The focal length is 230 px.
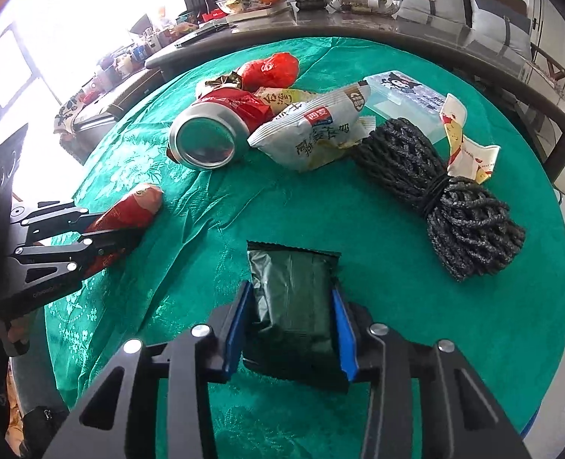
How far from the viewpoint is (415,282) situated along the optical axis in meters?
0.117

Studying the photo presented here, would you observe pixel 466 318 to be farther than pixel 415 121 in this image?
No

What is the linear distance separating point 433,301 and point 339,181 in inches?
4.04

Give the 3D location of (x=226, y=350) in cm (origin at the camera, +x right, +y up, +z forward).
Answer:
(-1.9, -4.1, 6.9)

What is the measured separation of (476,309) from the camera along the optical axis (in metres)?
0.099

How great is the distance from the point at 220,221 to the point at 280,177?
5.4cm

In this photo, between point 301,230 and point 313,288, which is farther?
point 301,230

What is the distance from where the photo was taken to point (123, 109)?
60.8 centimetres

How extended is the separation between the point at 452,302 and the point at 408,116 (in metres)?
0.154

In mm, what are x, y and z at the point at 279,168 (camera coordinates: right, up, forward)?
(-3, 48, 176)

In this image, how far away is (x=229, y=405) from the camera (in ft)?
0.331

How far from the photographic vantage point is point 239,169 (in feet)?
0.597

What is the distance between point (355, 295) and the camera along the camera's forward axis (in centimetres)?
12.1

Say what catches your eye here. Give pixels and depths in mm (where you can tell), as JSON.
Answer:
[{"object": "paper scrap", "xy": [465, 145]}, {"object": "white snack bag", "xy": [314, 133], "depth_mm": 136}, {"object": "dark green packet", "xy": [294, 295], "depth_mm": 104}, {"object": "clear plastic box", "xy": [401, 96]}]

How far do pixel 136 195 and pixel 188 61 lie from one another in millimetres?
564

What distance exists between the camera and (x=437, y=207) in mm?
108

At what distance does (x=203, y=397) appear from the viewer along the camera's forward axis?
4.9 cm
